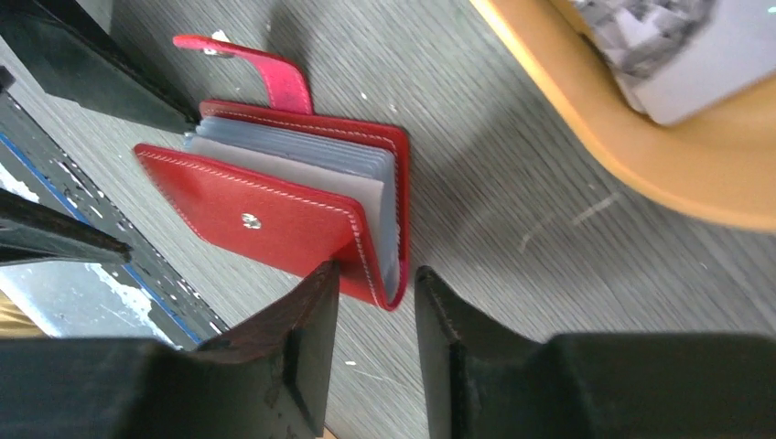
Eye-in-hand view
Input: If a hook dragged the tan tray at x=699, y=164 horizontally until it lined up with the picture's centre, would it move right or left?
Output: Left.
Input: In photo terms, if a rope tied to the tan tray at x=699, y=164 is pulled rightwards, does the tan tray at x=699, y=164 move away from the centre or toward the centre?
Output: Away from the centre.
